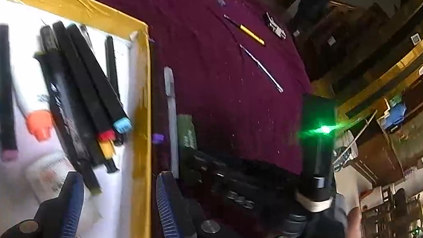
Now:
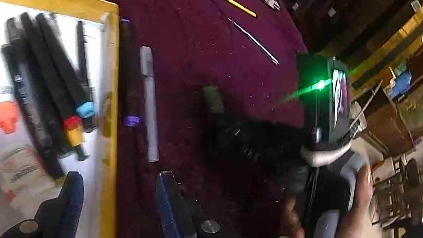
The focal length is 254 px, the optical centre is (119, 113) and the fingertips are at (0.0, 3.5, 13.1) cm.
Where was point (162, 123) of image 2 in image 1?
[182, 142]
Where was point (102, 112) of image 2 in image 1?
[131, 128]
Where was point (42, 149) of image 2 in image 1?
[76, 160]
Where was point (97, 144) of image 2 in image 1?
[126, 159]
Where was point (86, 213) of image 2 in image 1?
[114, 224]
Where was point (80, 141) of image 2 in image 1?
[111, 154]
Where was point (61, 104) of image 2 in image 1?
[98, 117]
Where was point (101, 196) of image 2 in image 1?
[131, 210]
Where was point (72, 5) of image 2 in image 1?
[104, 19]
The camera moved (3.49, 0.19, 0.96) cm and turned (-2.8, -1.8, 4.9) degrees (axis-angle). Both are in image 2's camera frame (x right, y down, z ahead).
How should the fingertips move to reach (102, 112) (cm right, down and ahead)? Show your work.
In image 1: (131, 128)
Lens distortion: small
Without the rotation = (131, 128) rotated by (2.8, 1.8, -4.9) degrees = (140, 114)
Parallax in x = 140 − 102 = 38 px
Pixels from centre = 140 − 119 = 21 px
Depth = (focal length × move right − pixels from centre × move ahead) ÷ parallax = (254 × 3.49 − 21 × 0.96) ÷ 38 = (886.46 − 20.16) ÷ 38 = 866.3 ÷ 38 = 22.8 cm
Right of the camera = (x − centre x) × depth ÷ focal length = (102 − 119) × 22.8 ÷ 254 = -1.5 cm
Down from the camera = (y − centre y) × depth ÷ focal length = (112 − 113) × 22.8 ÷ 254 = -0.1 cm
From the fingertips = (right, down, depth) − fingertips = (-1.5, -0.1, 22.8) − (0.0, 3.5, 13.1) = (-1.5, -3.6, 9.7) cm
Is that point where the fingertips would close? no
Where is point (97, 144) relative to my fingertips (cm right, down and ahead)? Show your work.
In image 1: (126, 159)
Lens distortion: small
Without the rotation = (126, 159) rotated by (2.8, 1.8, -4.9) degrees = (137, 145)
Parallax in x = 137 − 97 = 40 px
Pixels from centre = 137 − 119 = 18 px
Depth = (focal length × move right − pixels from centre × move ahead) ÷ parallax = (254 × 3.49 − 18 × 0.96) ÷ 40 = (886.46 − 17.28) ÷ 40 = 869.18 ÷ 40 = 21.7 cm
Right of the camera = (x − centre x) × depth ÷ focal length = (97 − 119) × 21.7 ÷ 254 = -1.9 cm
Down from the camera = (y − centre y) × depth ÷ focal length = (144 − 113) × 21.7 ÷ 254 = 2.6 cm
From the fingertips = (right, down, depth) − fingertips = (-1.9, 2.6, 21.7) − (0.0, 3.5, 13.1) = (-1.9, -0.9, 8.6) cm
Is that point where the fingertips would close? no
